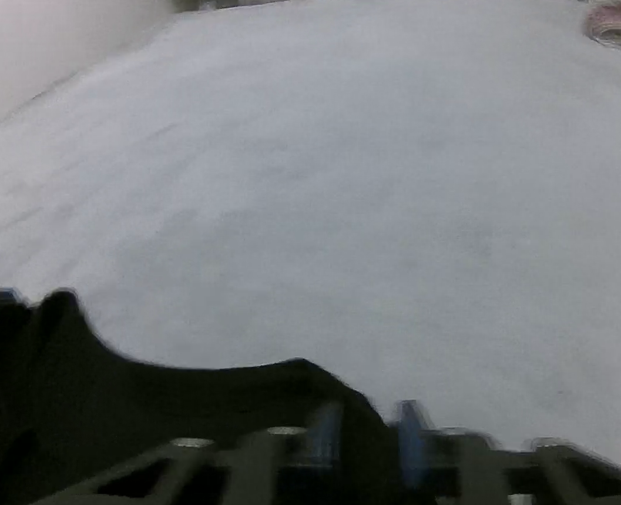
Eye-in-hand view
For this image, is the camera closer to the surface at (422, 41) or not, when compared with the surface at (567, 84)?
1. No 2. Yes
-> 1.
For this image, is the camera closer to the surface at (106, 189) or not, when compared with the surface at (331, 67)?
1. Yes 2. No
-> 1.
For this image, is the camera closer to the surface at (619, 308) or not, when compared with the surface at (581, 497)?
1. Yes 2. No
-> 2.
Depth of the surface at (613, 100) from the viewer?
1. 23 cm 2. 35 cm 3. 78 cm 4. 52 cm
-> 2.
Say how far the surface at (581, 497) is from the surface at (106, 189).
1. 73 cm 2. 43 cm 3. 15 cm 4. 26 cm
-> 2.
